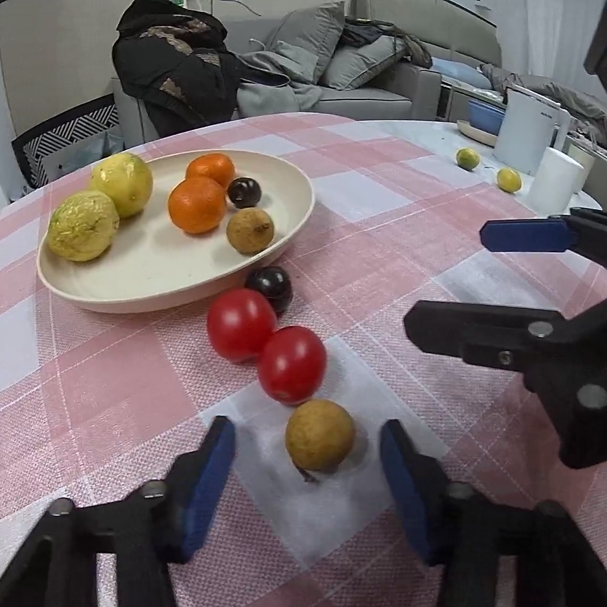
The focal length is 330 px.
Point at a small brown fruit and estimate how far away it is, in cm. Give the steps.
Location: (250, 228)
Edge pixels: (233, 247), (267, 213)
Size in pixels = sqrt((267 - 233)^2 + (247 - 213)^2) = 48 px
Actual size ≈ 2.8 cm
Distance from the camera = focal length * actual size / size in pixels = 330 * 2.8 / 48 = 19.2 cm
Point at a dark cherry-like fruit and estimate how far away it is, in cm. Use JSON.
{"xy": [244, 191], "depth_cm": 22.1}
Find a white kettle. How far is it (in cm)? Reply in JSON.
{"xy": [533, 116], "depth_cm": 53.0}
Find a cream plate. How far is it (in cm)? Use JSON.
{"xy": [154, 267], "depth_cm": 18.9}
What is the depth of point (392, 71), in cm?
115.5
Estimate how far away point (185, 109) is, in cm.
67.8
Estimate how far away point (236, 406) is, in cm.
13.8
